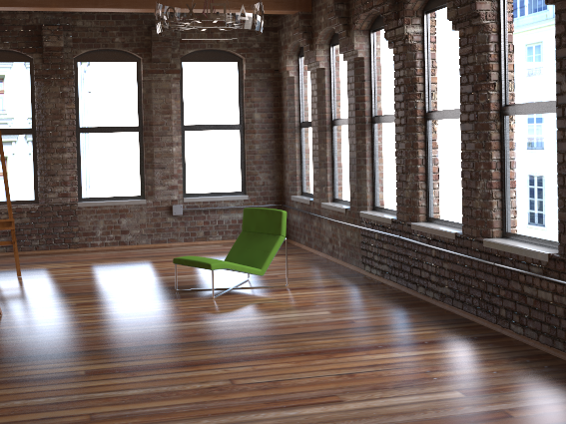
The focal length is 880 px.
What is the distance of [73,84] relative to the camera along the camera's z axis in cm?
1239

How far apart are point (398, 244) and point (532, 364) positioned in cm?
306

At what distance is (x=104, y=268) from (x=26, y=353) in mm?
4215

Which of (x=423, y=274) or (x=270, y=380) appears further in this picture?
(x=423, y=274)

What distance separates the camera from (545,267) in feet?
20.2

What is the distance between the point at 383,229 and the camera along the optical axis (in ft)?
30.0

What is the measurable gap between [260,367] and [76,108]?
24.7 ft

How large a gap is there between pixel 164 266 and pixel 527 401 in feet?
20.9

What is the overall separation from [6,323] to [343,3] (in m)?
4.93

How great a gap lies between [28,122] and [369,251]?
556 centimetres

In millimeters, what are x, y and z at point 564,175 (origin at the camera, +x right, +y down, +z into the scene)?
(1867, -245, 5828)

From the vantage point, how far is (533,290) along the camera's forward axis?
630 centimetres

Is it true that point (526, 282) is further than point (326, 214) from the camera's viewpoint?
No

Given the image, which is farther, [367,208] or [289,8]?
[289,8]

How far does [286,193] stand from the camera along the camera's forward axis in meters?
13.0

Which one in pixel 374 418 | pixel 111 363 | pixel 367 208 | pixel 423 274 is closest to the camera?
pixel 374 418

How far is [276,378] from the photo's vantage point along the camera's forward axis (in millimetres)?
5680

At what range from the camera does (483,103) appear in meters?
6.97

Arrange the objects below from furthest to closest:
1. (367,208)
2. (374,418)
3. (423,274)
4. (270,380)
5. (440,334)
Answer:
(367,208)
(423,274)
(440,334)
(270,380)
(374,418)

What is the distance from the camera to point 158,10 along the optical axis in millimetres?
6324

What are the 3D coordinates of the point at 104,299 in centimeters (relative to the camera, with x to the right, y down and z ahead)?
(-173, 85, 865)

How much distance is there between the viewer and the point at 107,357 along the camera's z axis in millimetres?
6353

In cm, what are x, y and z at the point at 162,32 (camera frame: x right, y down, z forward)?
(-91, -136, 665)
